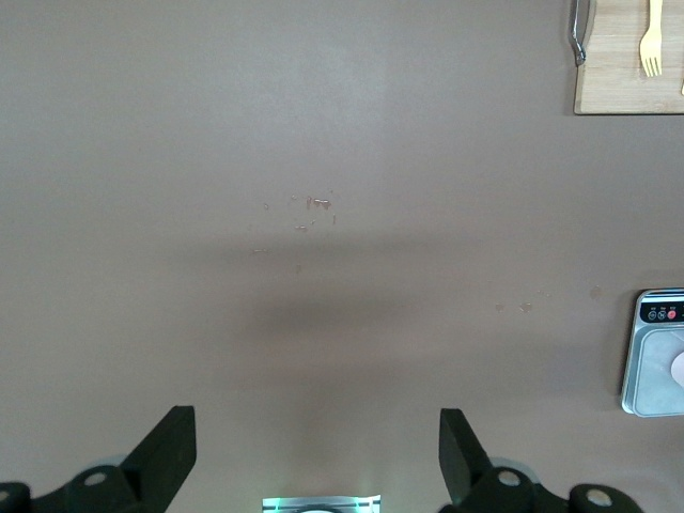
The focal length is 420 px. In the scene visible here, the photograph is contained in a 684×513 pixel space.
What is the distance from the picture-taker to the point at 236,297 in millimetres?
586

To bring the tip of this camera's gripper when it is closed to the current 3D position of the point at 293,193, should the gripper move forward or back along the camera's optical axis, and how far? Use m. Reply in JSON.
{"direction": "forward", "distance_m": 0.389}

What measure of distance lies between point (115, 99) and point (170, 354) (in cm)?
35.1

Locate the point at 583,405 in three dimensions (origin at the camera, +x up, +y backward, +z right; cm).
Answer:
(-23.1, -65.7, 38.0)

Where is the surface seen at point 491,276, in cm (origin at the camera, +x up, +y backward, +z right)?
(-2.2, -59.5, 21.0)

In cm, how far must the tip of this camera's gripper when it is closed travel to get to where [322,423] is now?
51.7

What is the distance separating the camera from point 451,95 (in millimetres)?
531

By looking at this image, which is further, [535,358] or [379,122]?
[535,358]

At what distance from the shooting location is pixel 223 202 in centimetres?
55.2

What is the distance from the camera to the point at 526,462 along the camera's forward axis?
680mm

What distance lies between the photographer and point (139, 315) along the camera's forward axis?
586 millimetres

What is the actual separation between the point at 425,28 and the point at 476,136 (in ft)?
0.48

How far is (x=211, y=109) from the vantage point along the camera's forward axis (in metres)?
0.52

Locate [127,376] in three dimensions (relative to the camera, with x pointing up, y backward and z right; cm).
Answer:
(-17.1, -60.9, -32.2)

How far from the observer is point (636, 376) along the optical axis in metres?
0.61

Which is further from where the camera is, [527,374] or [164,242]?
[527,374]

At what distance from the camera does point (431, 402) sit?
64.3 centimetres

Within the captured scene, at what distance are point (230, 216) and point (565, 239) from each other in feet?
1.54

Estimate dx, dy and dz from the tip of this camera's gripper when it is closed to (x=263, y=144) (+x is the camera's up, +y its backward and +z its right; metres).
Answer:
(0.213, -0.371, -0.096)

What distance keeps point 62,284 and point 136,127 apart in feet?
0.80

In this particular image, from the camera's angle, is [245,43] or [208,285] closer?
[245,43]

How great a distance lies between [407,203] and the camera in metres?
0.56

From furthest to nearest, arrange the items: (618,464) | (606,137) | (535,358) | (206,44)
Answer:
1. (618,464)
2. (535,358)
3. (606,137)
4. (206,44)

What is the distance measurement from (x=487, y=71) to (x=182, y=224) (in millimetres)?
447

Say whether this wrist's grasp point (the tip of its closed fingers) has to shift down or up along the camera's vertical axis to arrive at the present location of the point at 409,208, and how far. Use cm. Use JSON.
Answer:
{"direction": "up", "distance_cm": 13.3}

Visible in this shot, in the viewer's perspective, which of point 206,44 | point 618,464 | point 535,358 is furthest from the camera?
point 618,464

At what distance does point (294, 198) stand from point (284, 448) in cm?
39.4
